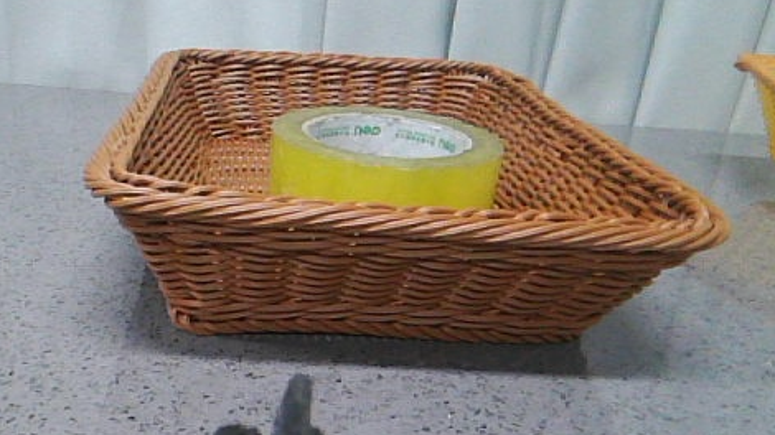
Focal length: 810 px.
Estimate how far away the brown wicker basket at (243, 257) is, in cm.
30.2
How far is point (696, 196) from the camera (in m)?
0.313
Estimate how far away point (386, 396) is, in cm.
29.4
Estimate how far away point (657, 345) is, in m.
0.347
